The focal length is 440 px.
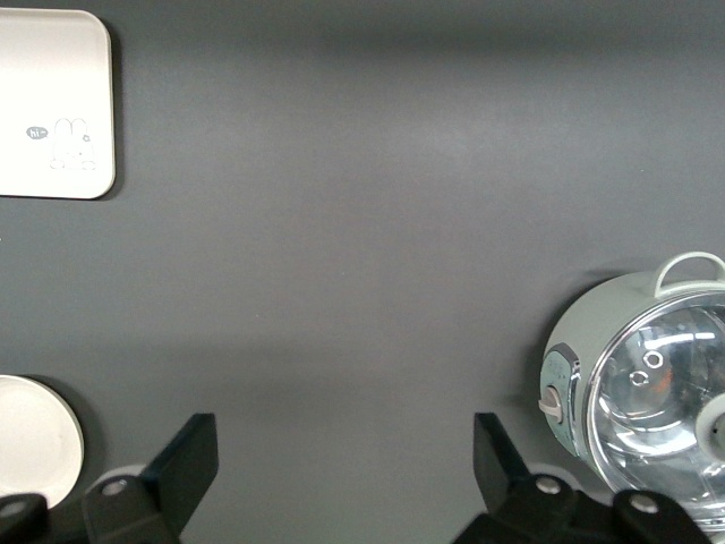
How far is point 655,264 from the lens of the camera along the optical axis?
53.5 centimetres

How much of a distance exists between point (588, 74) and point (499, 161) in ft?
0.466

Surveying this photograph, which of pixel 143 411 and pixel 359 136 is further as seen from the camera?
pixel 143 411

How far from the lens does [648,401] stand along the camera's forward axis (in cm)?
50.3

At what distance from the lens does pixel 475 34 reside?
0.510 meters

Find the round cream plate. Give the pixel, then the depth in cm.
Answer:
[35, 436], 60.1 cm

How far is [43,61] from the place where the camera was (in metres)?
0.532

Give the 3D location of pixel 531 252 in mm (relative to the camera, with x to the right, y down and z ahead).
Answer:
(205, -27, 540)

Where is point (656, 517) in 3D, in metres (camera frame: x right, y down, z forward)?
(0.061, 0.051, 0.091)

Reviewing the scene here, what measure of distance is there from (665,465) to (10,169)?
869 mm

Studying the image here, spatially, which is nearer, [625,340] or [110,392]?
[625,340]

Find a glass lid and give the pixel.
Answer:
[646, 391]

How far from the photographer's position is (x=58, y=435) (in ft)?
1.965

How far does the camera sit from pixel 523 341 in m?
0.556

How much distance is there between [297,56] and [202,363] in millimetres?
408

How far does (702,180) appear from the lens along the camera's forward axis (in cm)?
52.0

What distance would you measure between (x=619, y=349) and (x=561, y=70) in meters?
0.324

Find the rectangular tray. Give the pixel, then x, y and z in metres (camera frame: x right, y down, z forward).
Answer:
(53, 102), at (-0.387, -0.212, 0.539)

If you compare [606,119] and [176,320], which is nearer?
[606,119]

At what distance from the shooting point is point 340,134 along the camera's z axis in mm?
532
